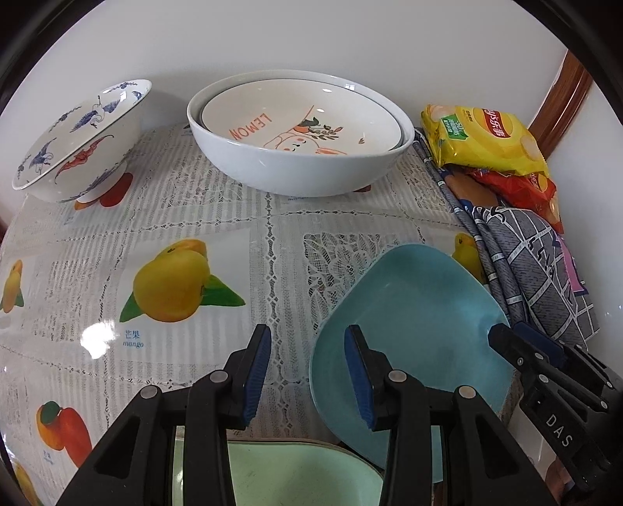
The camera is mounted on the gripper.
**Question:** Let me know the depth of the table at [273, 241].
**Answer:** about 168 mm

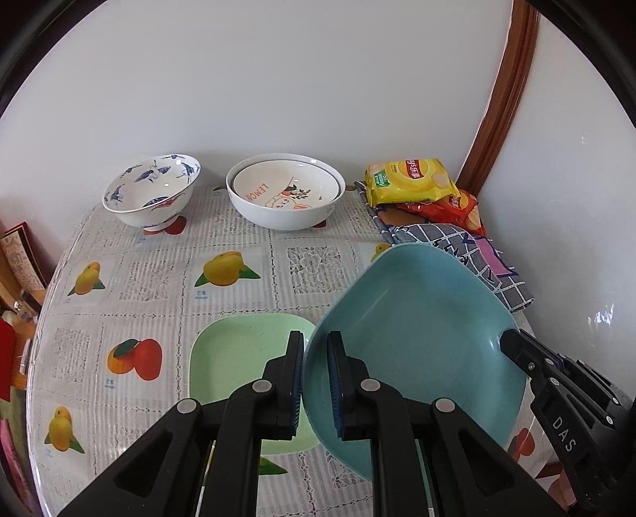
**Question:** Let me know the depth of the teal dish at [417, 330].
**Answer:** about 146 mm

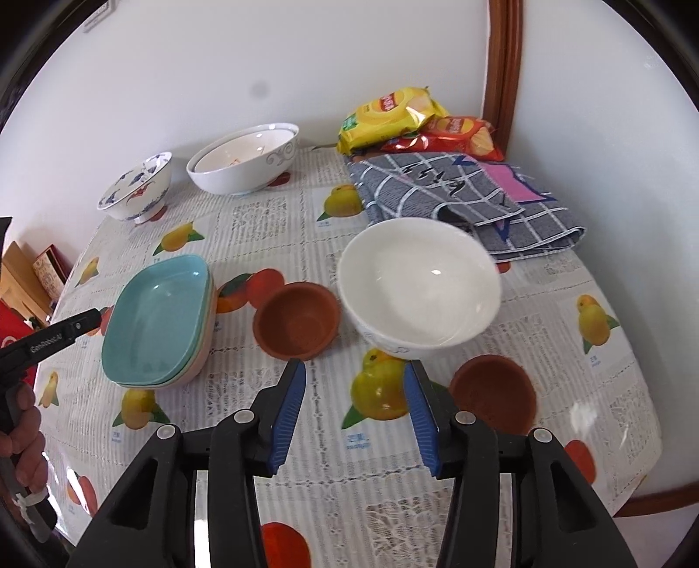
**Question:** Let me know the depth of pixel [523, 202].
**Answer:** about 281 mm

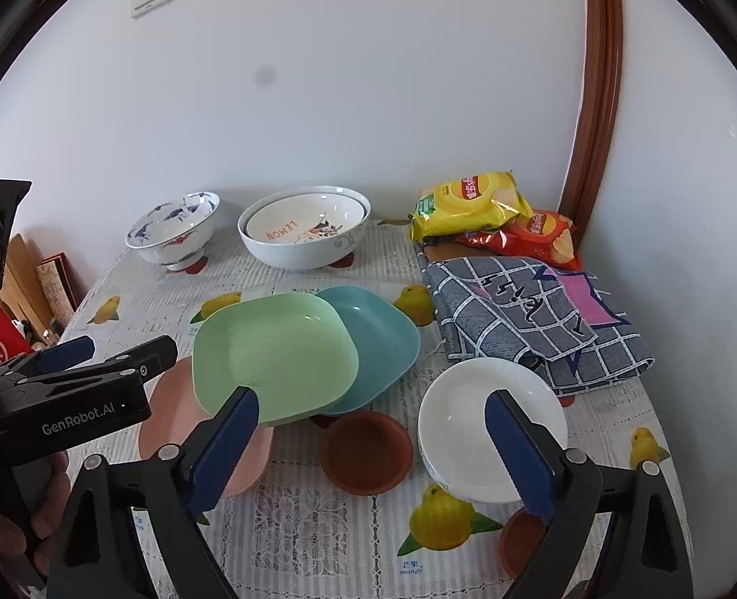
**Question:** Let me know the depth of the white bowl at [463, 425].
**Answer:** about 233 mm

